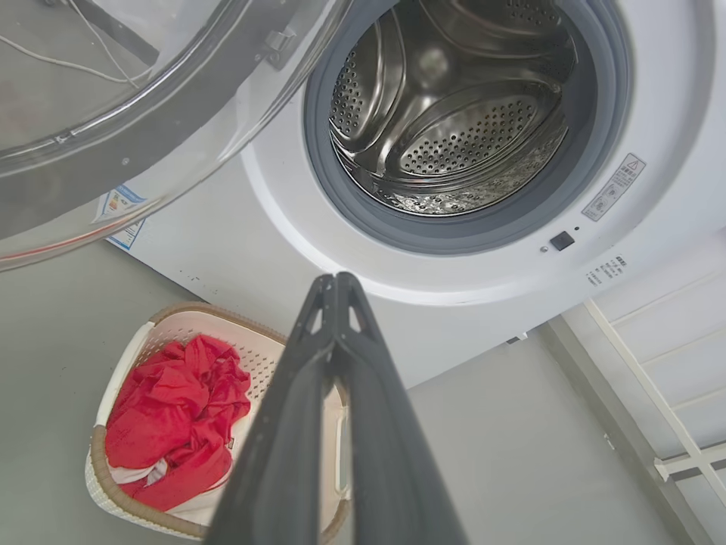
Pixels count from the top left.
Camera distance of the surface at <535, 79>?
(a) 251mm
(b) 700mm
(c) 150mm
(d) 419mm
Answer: b
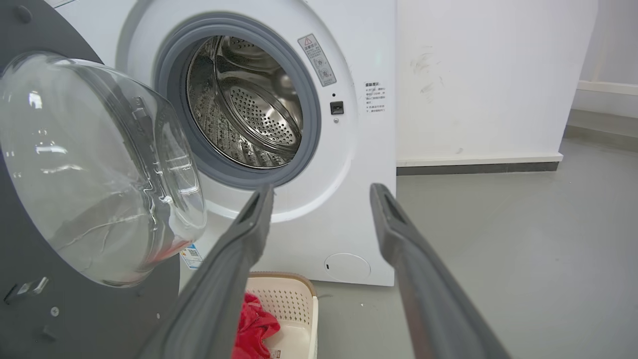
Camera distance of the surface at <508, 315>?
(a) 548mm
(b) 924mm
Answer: a
